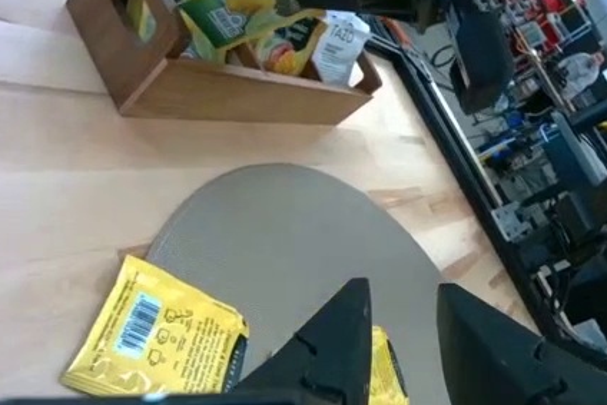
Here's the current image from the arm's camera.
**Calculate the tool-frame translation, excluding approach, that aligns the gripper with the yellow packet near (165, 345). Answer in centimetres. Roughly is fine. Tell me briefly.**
Shift 10cm to the left and 7cm down.

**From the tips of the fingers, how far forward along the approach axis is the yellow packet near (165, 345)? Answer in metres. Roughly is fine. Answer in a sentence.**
Along the tool axis, the yellow packet near (165, 345) sits beyond the tool tip by 0.08m.

